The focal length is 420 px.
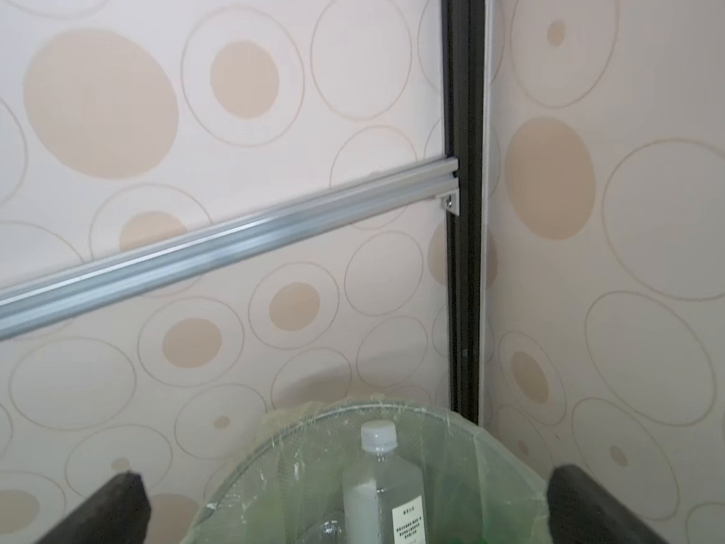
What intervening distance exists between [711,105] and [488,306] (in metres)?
0.311

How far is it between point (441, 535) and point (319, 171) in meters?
0.337

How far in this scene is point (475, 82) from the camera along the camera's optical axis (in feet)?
1.325

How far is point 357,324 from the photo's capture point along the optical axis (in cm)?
50.7

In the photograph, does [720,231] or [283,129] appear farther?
[283,129]

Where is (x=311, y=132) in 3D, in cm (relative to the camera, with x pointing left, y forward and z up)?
(4.9, 38.9, 12.5)

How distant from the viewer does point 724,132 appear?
246 mm

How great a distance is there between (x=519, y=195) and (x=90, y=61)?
38.6cm

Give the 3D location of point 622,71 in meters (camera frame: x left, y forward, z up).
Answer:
(-0.178, 0.286, 0.129)

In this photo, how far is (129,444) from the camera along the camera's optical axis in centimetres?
44.8

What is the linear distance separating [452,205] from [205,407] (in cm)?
35.0

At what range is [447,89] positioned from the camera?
0.415 meters

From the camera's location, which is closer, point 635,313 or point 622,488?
point 635,313

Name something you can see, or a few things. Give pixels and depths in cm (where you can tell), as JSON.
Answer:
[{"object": "metal rail", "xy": [115, 272], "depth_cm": 33.5}, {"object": "tall clear bottle", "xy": [381, 522]}]

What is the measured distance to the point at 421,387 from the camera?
23.48 inches

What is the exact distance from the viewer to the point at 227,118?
0.353 m

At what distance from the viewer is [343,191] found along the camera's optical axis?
401mm

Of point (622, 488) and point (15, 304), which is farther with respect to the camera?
point (622, 488)
